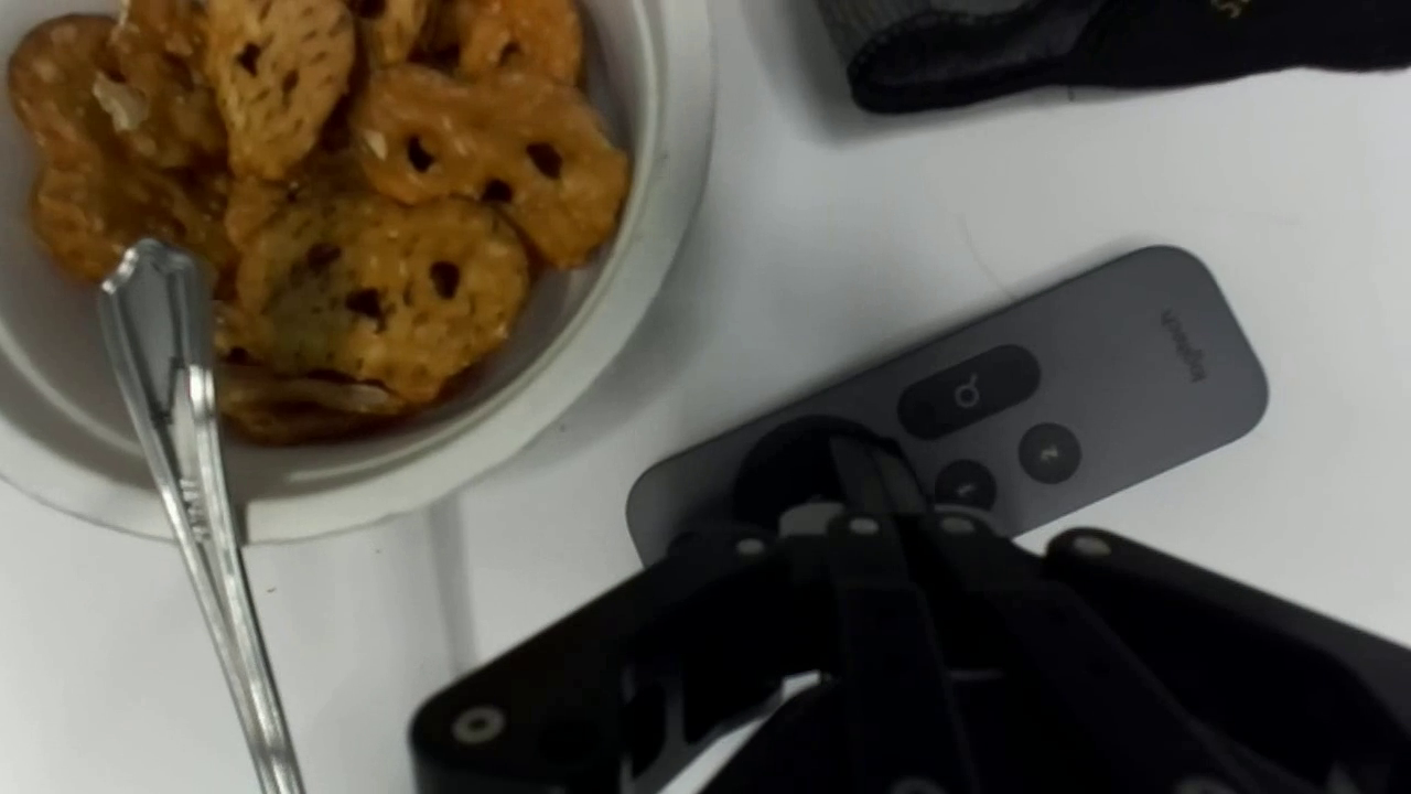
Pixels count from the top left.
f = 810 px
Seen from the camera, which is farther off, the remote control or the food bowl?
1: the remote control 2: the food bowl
1
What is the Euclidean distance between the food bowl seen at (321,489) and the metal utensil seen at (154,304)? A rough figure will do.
4 centimeters
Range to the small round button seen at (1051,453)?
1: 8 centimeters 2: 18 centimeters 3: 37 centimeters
2
